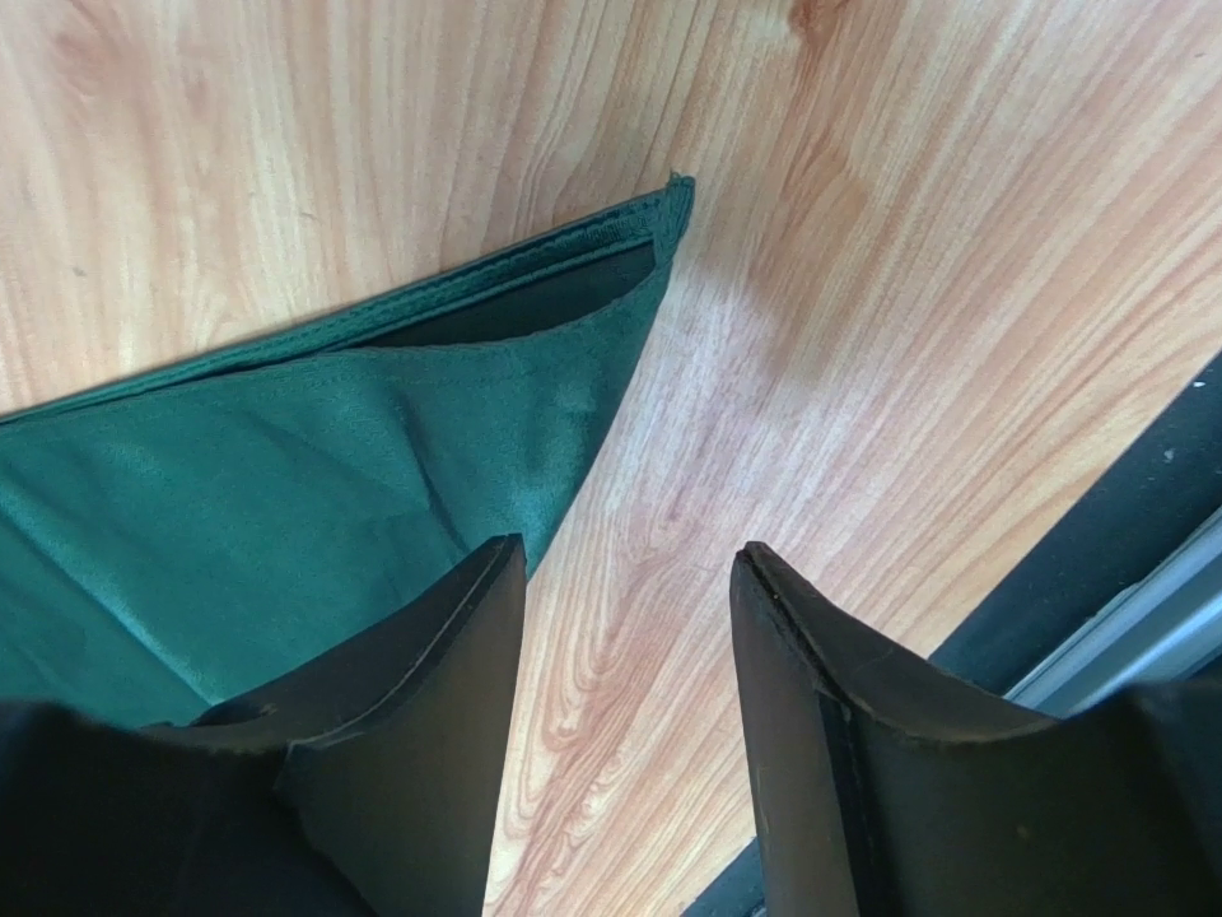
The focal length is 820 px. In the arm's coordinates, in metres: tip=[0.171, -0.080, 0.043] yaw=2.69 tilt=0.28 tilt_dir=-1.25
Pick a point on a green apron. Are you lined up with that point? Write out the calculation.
Green apron: at (108, 552)
Where the gripper would land: (656, 440)
Gap right in the picture ≈ -0.162 m
Gap up in the picture ≈ -0.062 m
Picture right, in the arm's axes = (cos(yaw), sin(yaw)) = (cos(2.69), sin(2.69)) = (-0.900, 0.436)
Picture up, in the arm's axes = (-sin(yaw), cos(yaw)) = (-0.436, -0.900)
Move = gap right * picture right + gap up * picture up = -0.162 * (-0.900, 0.436) + (-0.062) * (-0.436, -0.900) = (0.173, -0.015) m
New position = tip + move = (0.171, -0.080) + (0.173, -0.015) = (0.344, -0.095) m
Distance to move = sqrt(0.173^2 + (-0.015)^2) = 0.174 m
Lined up (within 0.02 m)? 0.174 >= 0.02, so no
